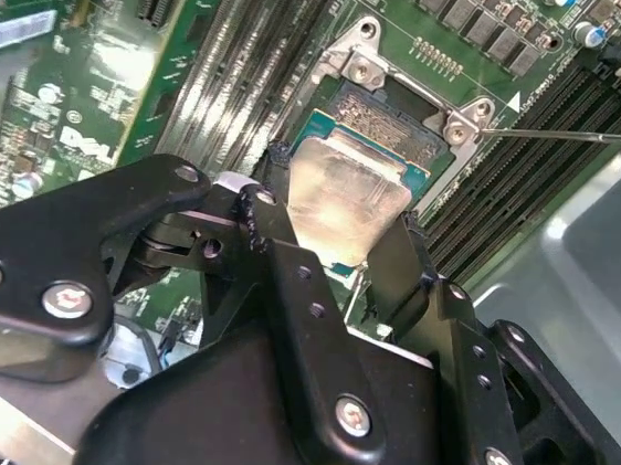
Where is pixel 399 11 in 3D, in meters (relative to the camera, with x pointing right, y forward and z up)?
(0.031, 0.152, 0.078)

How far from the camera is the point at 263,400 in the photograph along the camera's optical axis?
65 mm

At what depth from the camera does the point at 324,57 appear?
0.157 m

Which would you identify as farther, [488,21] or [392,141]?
[392,141]

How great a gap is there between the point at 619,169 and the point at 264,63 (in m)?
0.154

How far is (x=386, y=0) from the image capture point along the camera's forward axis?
5.92 inches

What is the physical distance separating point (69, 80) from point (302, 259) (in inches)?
5.28

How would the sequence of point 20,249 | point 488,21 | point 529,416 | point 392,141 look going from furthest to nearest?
point 392,141 > point 488,21 > point 529,416 > point 20,249

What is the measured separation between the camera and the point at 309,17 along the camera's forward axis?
0.153 meters

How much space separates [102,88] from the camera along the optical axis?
0.550ft

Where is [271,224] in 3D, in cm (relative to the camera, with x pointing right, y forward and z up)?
(-0.9, 10.2, 0.2)

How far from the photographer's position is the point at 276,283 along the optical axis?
0.263 ft

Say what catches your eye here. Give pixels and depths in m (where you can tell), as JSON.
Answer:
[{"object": "cpu", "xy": [345, 197], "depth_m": 0.145}, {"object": "thin wire lever", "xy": [576, 134]}]

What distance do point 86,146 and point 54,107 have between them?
1.9cm

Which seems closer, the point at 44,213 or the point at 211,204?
the point at 44,213

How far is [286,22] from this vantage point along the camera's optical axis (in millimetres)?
154

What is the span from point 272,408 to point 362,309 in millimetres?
173

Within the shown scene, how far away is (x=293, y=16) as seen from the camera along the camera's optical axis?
15.3 cm
